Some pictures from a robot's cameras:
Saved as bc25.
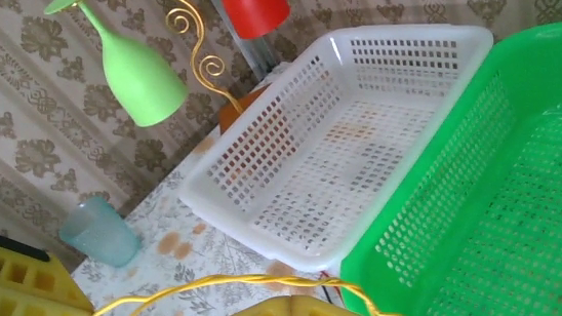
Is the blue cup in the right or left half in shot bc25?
left
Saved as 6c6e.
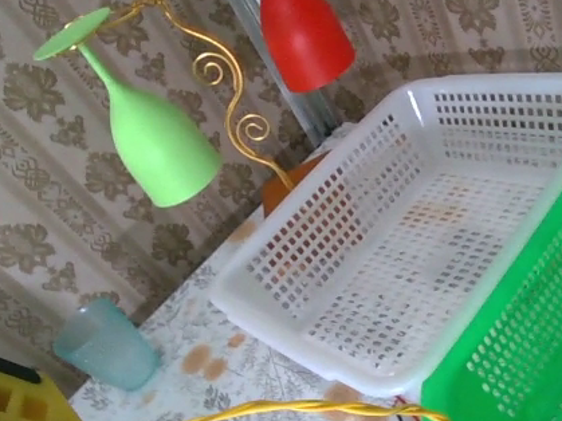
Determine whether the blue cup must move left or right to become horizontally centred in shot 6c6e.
right
